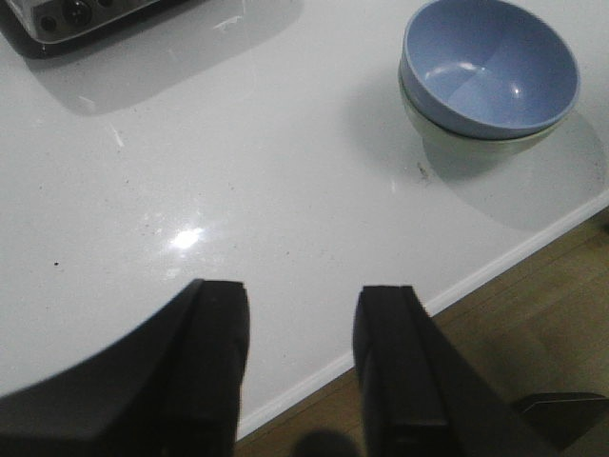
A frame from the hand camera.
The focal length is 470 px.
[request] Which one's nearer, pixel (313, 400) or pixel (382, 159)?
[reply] pixel (313, 400)
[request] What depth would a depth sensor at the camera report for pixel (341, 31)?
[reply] about 48.5 centimeters
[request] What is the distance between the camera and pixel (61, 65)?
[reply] about 50.5 centimeters
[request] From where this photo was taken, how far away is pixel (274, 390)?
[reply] about 32.0 centimeters
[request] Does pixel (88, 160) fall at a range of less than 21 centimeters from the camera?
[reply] no
